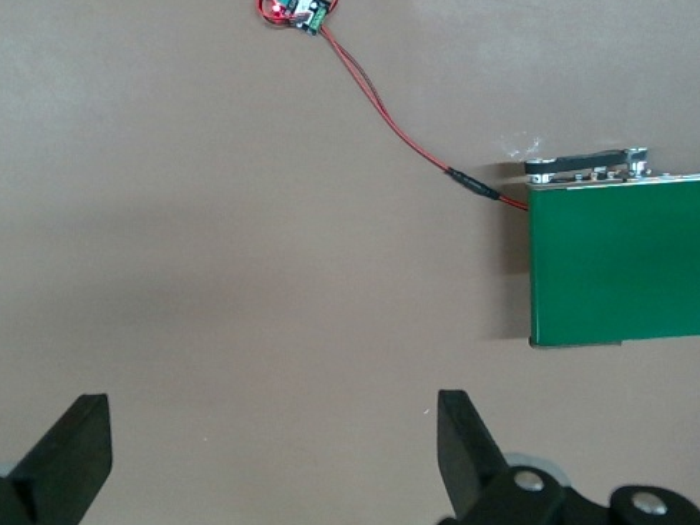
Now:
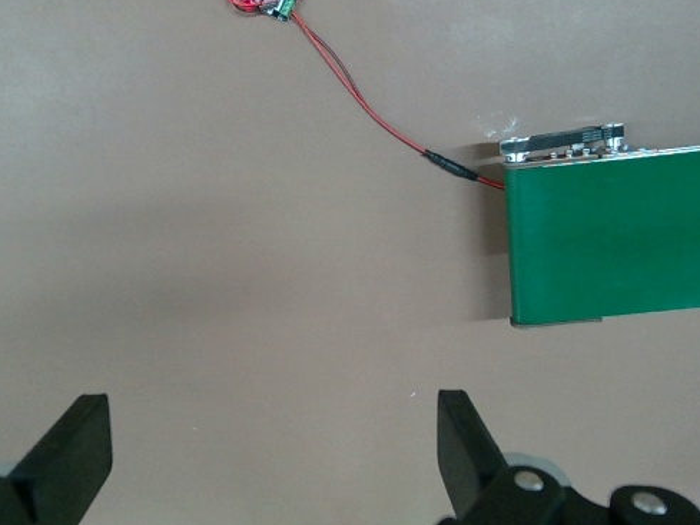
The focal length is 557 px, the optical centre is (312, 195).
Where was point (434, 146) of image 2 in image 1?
[457, 164]
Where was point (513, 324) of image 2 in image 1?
[531, 344]
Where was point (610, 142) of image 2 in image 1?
[633, 166]
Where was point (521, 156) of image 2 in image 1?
[546, 177]
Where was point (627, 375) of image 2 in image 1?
[642, 399]
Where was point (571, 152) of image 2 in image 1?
[596, 175]
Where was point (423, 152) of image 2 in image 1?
[445, 169]
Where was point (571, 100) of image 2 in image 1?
[595, 123]
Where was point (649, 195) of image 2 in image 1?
[672, 220]
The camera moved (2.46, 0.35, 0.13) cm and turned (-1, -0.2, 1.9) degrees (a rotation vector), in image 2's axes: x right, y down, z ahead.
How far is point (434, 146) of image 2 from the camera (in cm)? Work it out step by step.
In image 1: (457, 164)
Lens distortion: small
Corrected for the turn = (457, 164) rotated by (1, 0.2, -1.9) degrees = (458, 149)
Parallax in x = 458 - 434 = 24 px
Pixels from centre = 458 - 312 = 146 px
Depth = (focal length · move right - pixels from centre · move ahead) / parallax = (557 · 2.46 - 146 · 0.13) / 24 = (1370.22 - 18.98) / 24 = 1351.24 / 24 = 56.3 cm
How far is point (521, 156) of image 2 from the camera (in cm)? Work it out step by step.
In image 1: (546, 177)
Lens distortion: small
Corrected for the turn = (546, 177) rotated by (1, 0.2, -1.9) degrees = (548, 159)
Parallax in x = 548 - 521 = 27 px
Pixels from centre = 548 - 312 = 236 px
Depth = (focal length · move right - pixels from centre · move ahead) / parallax = (557 · 2.46 - 236 · 0.13) / 27 = (1370.22 - 30.68) / 27 = 1339.54 / 27 = 49.6 cm
